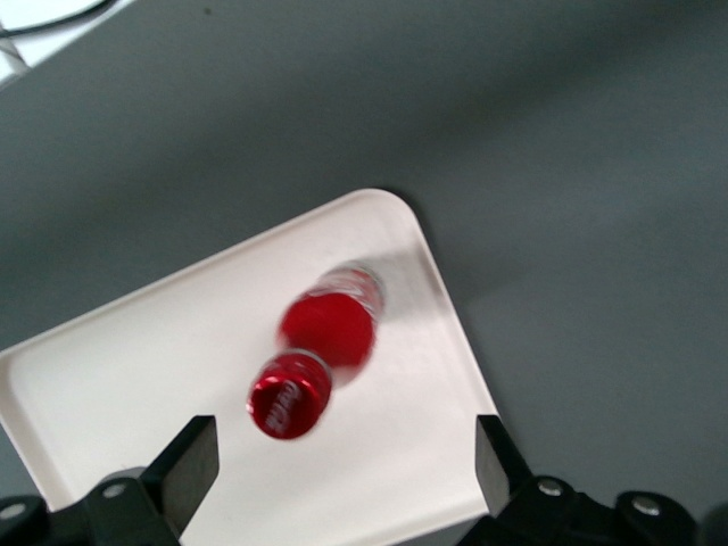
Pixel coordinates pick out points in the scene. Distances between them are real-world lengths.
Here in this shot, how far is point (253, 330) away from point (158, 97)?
186 millimetres

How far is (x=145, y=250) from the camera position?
0.336m

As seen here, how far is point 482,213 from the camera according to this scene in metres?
0.318

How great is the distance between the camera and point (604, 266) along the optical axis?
1.045 feet

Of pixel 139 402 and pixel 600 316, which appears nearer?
pixel 600 316

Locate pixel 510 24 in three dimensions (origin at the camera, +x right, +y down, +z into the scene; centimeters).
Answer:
(9.7, -17.1, 29.9)

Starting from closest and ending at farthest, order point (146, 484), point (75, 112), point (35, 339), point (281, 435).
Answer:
1. point (146, 484)
2. point (281, 435)
3. point (75, 112)
4. point (35, 339)

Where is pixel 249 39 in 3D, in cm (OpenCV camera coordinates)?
(-8.5, -16.7, 31.0)

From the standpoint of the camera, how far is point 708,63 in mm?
295

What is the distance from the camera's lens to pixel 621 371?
0.329m

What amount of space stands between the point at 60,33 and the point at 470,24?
0.296 m

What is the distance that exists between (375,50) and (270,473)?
33.5 cm

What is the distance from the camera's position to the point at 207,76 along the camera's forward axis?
31.5 centimetres

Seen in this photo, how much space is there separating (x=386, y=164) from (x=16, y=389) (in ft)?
1.156

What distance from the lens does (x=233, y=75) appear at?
0.314 meters

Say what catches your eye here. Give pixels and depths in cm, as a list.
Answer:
- bottle (309, 364): 16.5 cm
- tray (138, 377): 35.0 cm

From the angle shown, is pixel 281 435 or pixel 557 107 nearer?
pixel 281 435

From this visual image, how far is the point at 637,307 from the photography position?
321 millimetres
